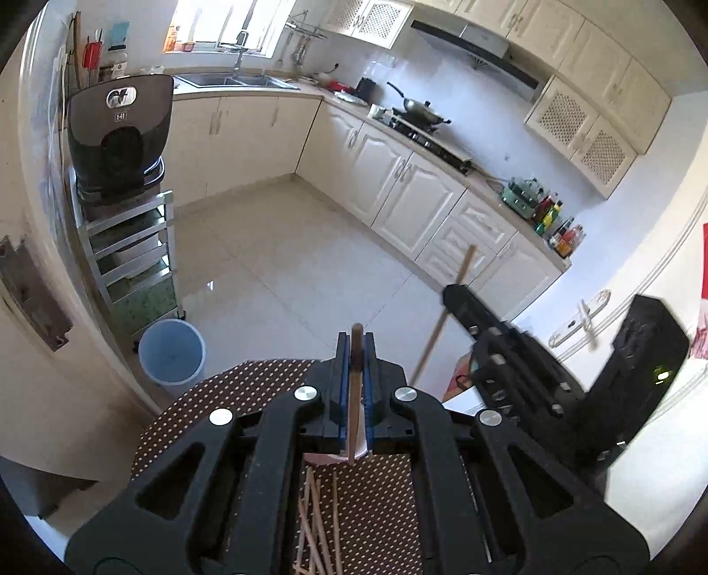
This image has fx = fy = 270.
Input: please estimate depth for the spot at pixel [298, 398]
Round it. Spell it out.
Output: Seven centimetres.
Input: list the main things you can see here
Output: robot gripper, wooden sticks, dotted tablecloth, blue bin, metal rack, cabinets, sink, wok, stove, range hood, bottles
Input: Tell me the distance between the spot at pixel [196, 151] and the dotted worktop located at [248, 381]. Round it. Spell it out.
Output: One hundred thirty-seven centimetres.
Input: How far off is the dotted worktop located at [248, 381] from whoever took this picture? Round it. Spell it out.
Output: Thirty-eight centimetres.
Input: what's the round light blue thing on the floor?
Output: it looks like a plastic bin or bucket.
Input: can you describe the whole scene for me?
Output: it's a wide-angle view of a kitchen with cream cabinets along two walls, a sink under the window and a wok on the stove. in front, a black gripper is over a table with a brown polka-dot cloth and some thin wooden sticks on it. a metal rack and a light blue bin stand off to the left on the pale tiled floor.
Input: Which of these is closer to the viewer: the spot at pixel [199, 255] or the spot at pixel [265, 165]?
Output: The spot at pixel [199, 255].
